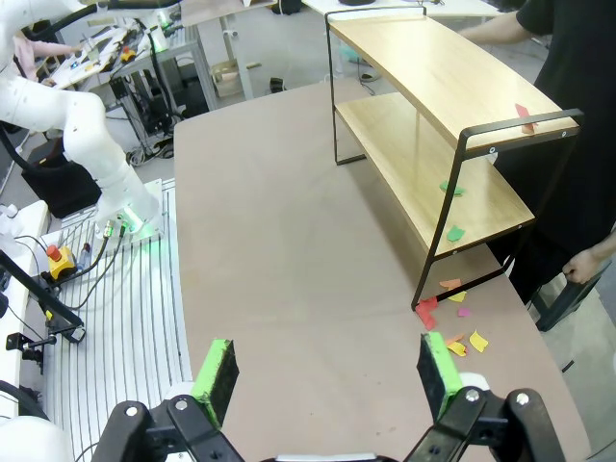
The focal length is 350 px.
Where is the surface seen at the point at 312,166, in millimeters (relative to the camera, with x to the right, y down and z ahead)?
(33, -173, 804)

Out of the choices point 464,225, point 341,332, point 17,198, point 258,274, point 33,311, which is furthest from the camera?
point 17,198

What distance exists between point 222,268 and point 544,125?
59.5 cm

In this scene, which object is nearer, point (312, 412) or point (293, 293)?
point (312, 412)

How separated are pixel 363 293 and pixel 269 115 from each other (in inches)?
24.72

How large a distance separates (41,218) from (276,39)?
8.611 ft

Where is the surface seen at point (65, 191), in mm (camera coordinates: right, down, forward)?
(-1336, -286, 1709)

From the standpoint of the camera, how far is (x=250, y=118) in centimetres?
99.5

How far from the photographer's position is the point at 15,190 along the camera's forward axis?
2.385 m

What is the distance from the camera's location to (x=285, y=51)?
104.33 inches

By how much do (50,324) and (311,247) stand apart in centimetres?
76.2

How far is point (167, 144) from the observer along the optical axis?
90.28 inches

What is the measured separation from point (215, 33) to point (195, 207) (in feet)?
10.399

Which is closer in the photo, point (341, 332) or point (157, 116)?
point (341, 332)

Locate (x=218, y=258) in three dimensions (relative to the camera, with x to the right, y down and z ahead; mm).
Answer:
(-161, 36, 703)

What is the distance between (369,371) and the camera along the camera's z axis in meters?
0.506

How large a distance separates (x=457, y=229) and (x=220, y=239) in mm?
482

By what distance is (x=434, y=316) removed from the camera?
53.1 cm

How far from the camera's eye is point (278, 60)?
8.447 ft

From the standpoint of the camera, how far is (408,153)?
534 mm

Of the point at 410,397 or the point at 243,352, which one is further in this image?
the point at 243,352

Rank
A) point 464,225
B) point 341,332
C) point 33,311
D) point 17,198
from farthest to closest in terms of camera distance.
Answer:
point 17,198 > point 33,311 > point 341,332 > point 464,225

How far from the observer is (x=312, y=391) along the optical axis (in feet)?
1.663
